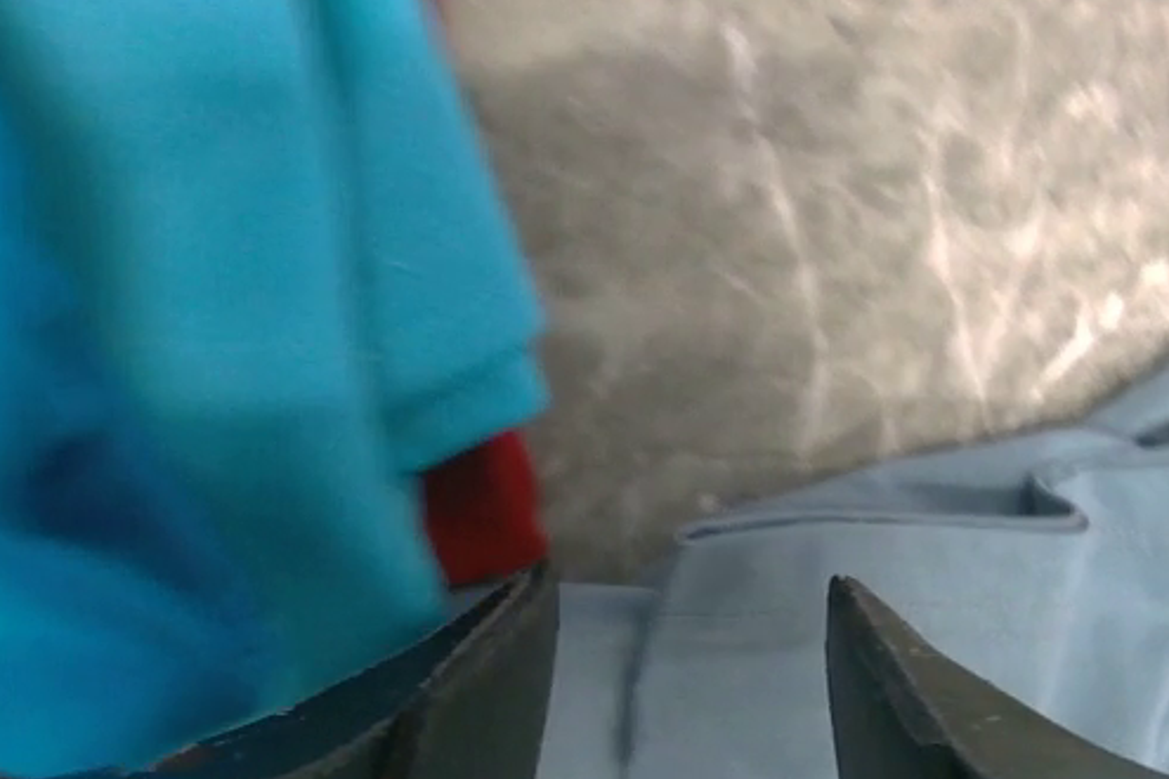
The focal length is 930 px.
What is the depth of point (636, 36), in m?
0.167
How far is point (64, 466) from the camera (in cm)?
9.0
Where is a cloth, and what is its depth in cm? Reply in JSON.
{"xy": [270, 197], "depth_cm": 10.2}
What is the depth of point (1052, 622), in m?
0.206
